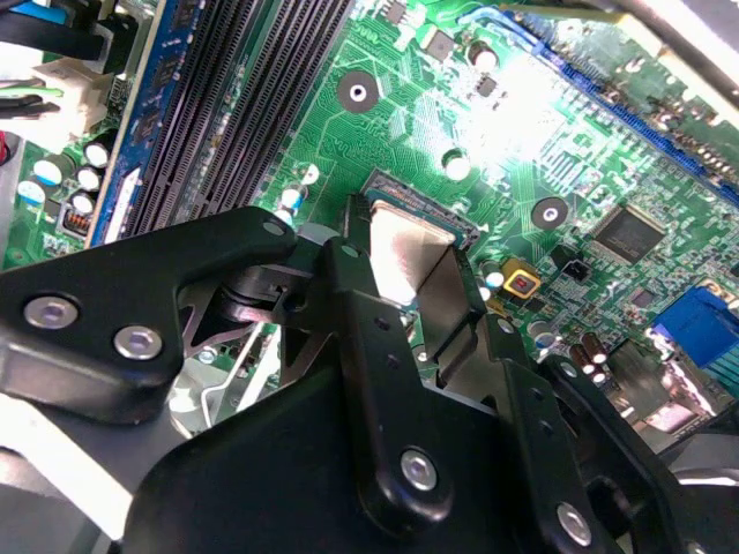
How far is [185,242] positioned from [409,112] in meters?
0.08

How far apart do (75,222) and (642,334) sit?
214mm

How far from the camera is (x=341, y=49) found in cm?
12.8

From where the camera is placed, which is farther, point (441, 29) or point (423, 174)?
point (423, 174)

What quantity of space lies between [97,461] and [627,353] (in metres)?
0.19

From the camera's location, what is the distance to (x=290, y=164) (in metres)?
0.15

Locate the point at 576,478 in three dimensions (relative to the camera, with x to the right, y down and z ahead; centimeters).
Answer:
(3.6, 3.6, 7.9)

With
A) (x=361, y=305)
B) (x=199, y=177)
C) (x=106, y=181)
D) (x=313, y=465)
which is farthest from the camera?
(x=199, y=177)

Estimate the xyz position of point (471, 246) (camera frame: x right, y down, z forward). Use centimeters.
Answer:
(3.6, -1.0, 16.1)

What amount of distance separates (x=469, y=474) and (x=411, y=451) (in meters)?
0.02

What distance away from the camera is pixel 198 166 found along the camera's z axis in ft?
0.47

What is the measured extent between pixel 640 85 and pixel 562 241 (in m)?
0.08

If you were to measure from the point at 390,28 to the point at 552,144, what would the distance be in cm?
6.1

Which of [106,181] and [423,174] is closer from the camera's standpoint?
[106,181]

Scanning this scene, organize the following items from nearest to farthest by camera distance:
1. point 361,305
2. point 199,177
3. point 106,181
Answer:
point 361,305
point 106,181
point 199,177

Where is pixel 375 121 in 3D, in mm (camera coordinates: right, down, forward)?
(2, -46, 138)

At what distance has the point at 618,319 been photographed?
7.09 inches

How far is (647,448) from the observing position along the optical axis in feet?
0.34

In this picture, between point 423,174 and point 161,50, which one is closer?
point 161,50

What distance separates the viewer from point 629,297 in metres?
0.17

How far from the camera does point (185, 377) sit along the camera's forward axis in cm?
20.8

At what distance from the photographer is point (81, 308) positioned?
6.6cm

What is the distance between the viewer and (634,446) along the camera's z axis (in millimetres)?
102
